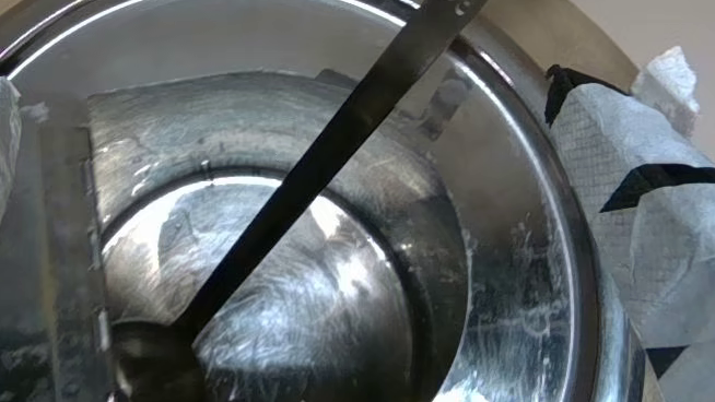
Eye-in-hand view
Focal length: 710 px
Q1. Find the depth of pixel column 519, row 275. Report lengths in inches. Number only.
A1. 9.1

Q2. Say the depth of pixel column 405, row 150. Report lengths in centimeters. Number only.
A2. 24.7

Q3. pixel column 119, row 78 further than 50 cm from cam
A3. nope

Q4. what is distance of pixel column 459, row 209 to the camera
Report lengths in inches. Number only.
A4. 9.4

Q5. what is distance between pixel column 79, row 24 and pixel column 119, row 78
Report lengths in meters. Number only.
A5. 0.024

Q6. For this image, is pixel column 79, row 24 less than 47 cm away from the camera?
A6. yep

